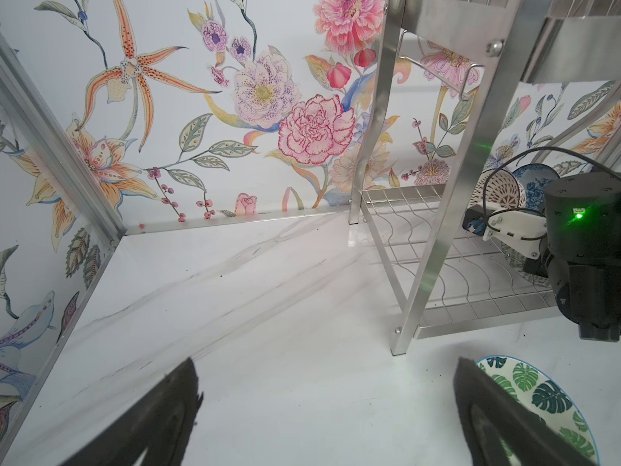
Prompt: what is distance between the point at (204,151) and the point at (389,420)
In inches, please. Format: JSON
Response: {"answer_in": 20.2}

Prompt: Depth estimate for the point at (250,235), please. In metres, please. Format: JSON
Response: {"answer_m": 0.546}

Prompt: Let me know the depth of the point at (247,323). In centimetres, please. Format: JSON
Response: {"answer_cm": 41.5}

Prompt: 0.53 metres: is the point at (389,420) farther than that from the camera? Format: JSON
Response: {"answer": false}

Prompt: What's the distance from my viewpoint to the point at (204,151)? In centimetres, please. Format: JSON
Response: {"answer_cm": 52.1}

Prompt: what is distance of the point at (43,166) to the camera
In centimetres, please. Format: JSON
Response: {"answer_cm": 45.8}

